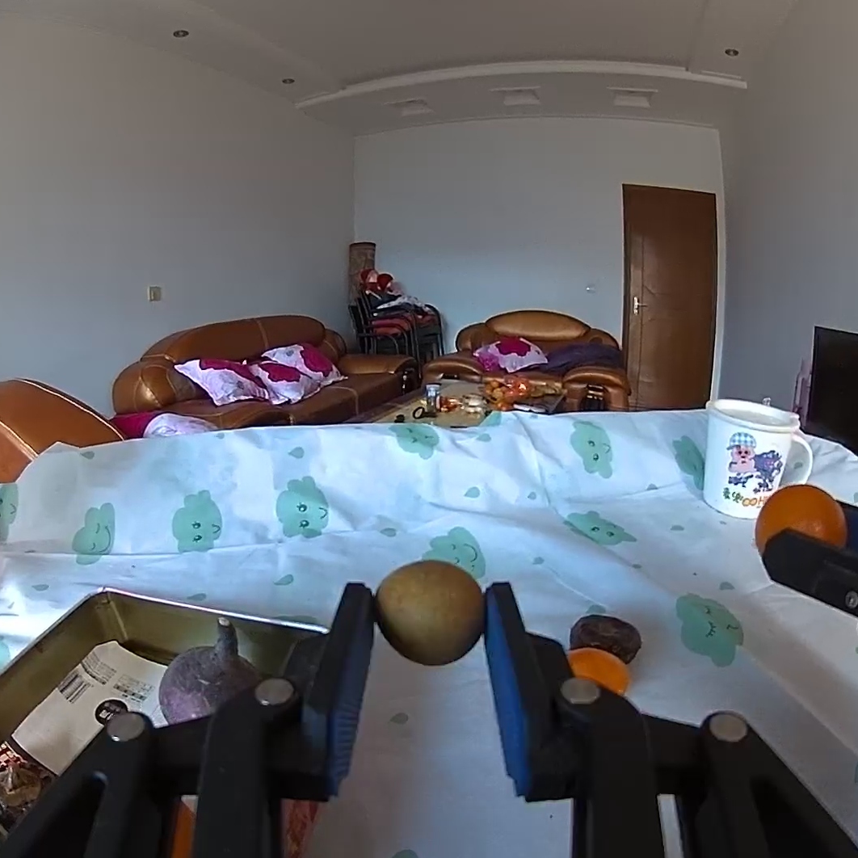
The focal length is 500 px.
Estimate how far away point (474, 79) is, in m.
2.97
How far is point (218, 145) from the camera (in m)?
2.68
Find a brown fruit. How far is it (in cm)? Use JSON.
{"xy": [428, 610], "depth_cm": 10.9}
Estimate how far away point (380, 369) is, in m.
3.63
